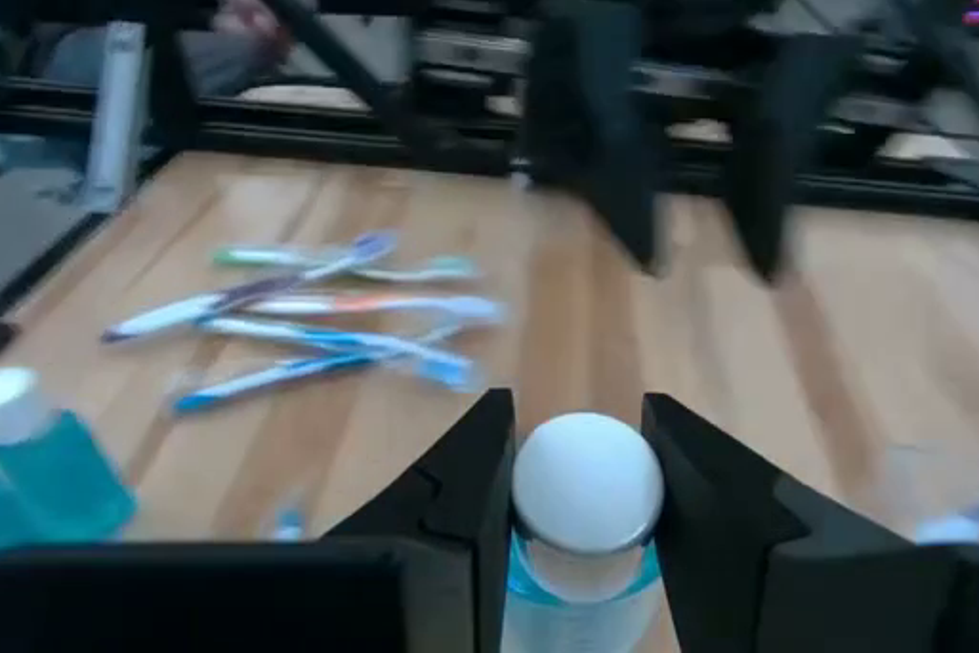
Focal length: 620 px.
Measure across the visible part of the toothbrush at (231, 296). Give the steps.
Real size ≈ 18.2 cm
Endpoints: (107, 341), (394, 239)
Size in the image = sqrt((394 - 107)^2 + (341 - 239)^2) = 305 px
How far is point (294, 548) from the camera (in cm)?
3.6
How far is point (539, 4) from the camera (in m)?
0.177
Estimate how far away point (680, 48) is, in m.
0.201
